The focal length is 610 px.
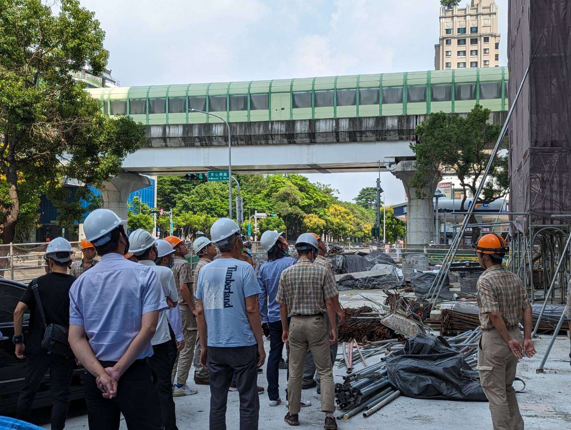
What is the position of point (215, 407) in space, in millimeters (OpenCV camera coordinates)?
(-550, 1508, 4746)

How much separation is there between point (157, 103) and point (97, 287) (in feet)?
111

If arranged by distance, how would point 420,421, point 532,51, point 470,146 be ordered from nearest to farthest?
point 420,421
point 532,51
point 470,146

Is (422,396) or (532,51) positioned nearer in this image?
(422,396)

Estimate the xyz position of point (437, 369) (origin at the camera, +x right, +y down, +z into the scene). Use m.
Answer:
(1.73, 1.77, 6.93)

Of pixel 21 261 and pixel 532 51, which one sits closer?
pixel 532 51

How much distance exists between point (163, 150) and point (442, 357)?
3064 cm

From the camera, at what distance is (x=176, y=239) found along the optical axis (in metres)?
7.63

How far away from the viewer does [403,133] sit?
32.8 metres

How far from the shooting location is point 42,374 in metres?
5.13

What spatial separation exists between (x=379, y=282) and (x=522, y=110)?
32.9 feet

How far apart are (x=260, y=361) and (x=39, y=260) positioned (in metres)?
14.9

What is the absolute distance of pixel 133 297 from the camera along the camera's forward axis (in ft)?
11.3

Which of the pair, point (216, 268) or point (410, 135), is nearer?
point (216, 268)

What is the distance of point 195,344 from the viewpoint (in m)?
7.52

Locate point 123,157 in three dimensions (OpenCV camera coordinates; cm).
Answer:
(-622, -221, 2327)

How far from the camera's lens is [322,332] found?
5.89m

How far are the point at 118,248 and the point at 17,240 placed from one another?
3343cm

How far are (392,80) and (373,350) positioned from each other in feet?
83.9

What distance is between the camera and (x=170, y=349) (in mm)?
5531

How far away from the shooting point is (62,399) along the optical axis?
4961 mm

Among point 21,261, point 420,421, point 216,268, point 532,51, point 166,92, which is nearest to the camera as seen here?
point 216,268

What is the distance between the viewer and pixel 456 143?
29297 millimetres
